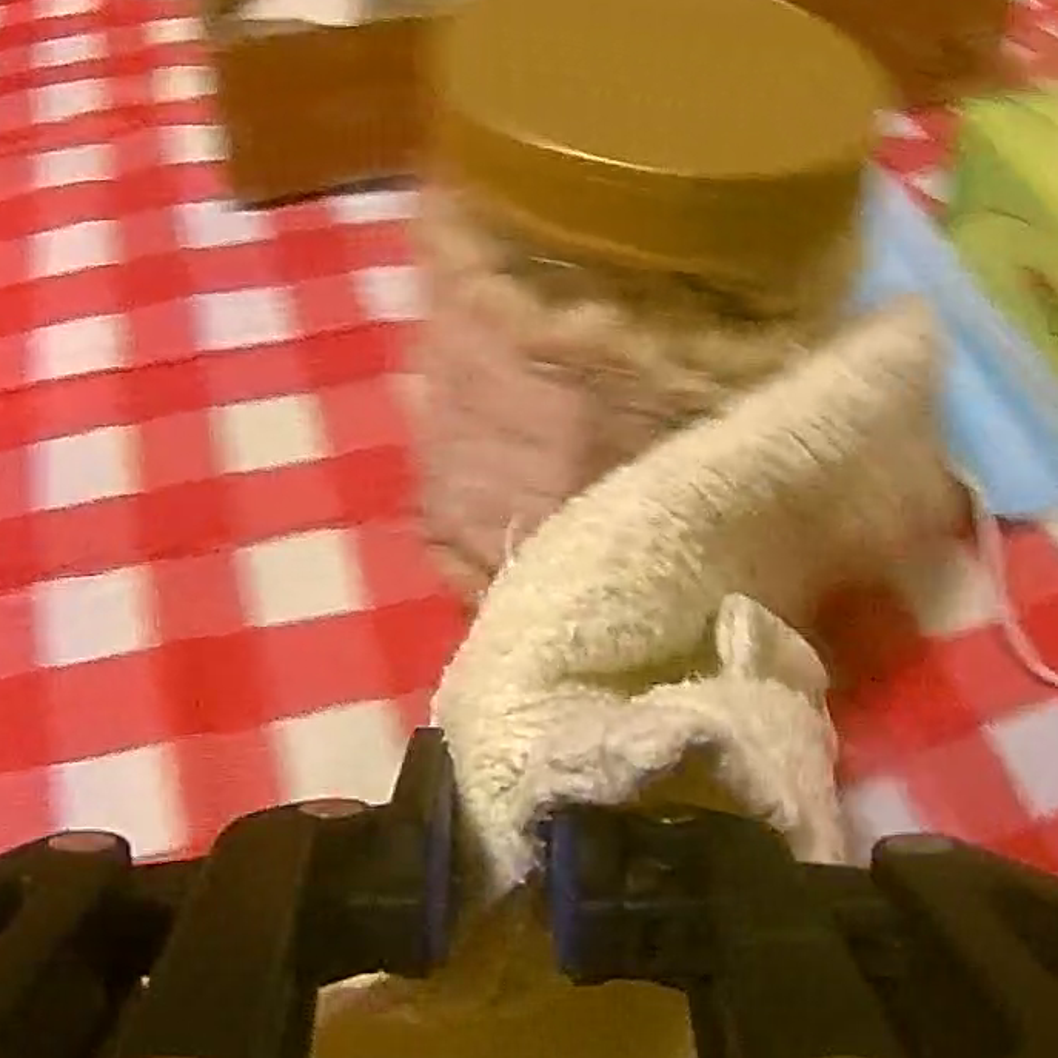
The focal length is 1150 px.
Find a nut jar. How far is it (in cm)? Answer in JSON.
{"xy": [644, 148], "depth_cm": 18.8}
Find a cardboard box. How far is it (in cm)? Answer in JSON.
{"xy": [319, 107], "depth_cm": 37.2}
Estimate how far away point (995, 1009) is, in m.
0.065
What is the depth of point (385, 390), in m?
0.336
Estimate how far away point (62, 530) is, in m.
0.294
